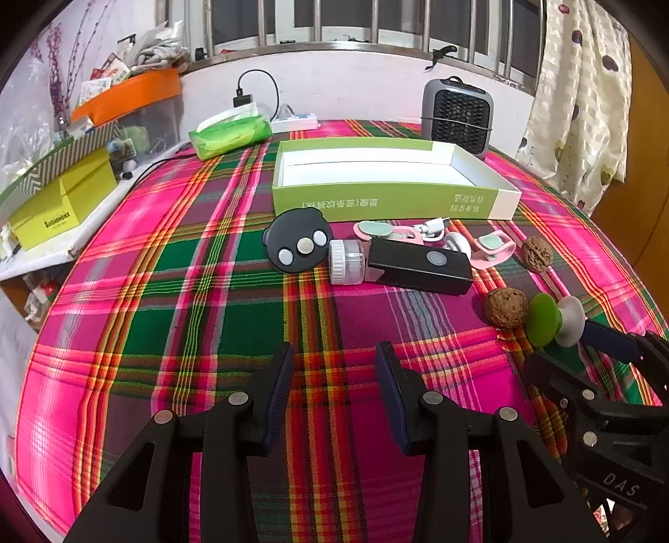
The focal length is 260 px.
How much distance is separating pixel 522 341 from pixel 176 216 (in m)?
0.317

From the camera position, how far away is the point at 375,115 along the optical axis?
1.847 ft

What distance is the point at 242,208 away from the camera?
228mm

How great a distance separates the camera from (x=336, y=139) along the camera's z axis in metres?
0.280

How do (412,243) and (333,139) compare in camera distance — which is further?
(333,139)

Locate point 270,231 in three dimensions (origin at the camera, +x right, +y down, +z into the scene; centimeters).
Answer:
(-4.0, -3.3, 15.4)

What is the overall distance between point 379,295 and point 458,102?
0.346 meters

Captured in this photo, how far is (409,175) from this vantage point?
0.920 ft

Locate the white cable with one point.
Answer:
(435, 228)

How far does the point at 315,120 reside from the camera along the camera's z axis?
44.5cm

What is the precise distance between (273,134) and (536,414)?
562 mm

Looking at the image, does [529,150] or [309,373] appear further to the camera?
[529,150]

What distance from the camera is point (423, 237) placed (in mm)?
190

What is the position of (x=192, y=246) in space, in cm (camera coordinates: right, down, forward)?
(-11.8, -3.1, 19.1)

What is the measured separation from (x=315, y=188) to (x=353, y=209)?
0.036 m

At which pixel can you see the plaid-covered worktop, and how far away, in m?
[188,317], 0.142 m

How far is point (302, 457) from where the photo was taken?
91 mm

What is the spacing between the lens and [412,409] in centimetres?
7.3

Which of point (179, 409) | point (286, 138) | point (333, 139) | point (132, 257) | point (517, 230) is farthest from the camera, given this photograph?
point (286, 138)

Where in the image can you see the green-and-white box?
(389,200)

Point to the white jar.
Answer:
(346, 261)
